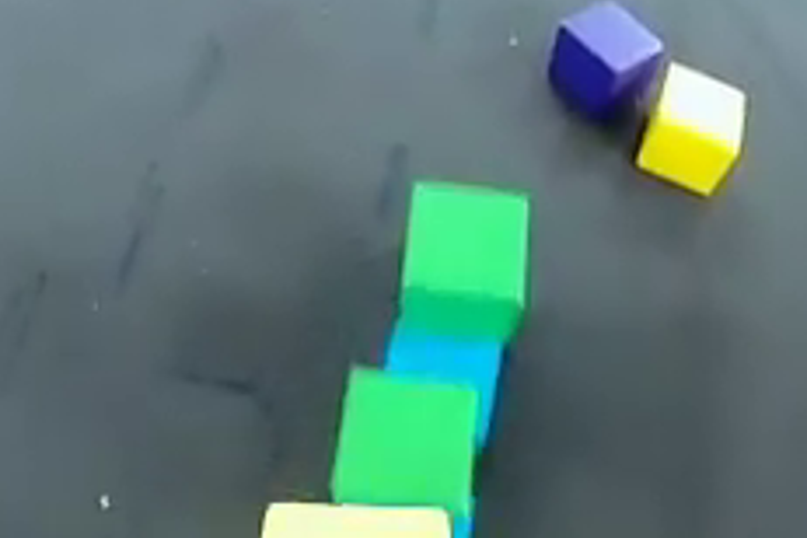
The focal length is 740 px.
In image coordinates, must the purple cube located at (606, 57) move up or down to reach the green cube located at (466, 267)?
=> Down.
If the robot picked up the purple cube located at (606, 57), which way would it have to carry it in the image to reach the blue cube located at (420, 354), down or up?
=> Down.
Which direction, right or left, gets the green cube located at (466, 267) over to the purple cube located at (606, 57)?
=> Right.
